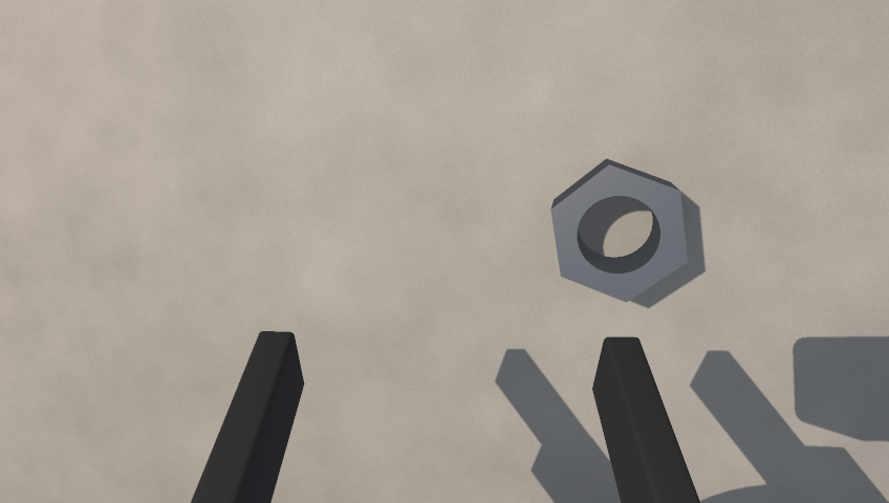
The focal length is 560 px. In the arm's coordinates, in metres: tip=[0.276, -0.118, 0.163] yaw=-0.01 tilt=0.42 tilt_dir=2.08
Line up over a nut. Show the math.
Nut: at (635, 264)
Going straight down, the gripper lands at: (500, 259)
Error right in the picture ~ 0.046 m
Error up in the picture ~ 0.006 m
Picture right, in the arm's axes = (cos(yaw), sin(yaw)) = (cos(-0.01), sin(-0.01)) = (1.000, -0.010)
Picture up, in the arm's axes = (-sin(yaw), cos(yaw)) = (0.010, 1.000)
Move = error right * picture right + error up * picture up = 0.046 * (1.000, -0.010) + 0.006 * (0.010, 1.000) = (0.046, 0.006) m
New position = tip + move = (0.276, -0.118) + (0.046, 0.006) = (0.322, -0.112) m
Length of the move = sqrt(0.046**2 + 0.006**2) = 0.046 m
Already lined up (within 0.02 m)? 0.046 >= 0.02, so no
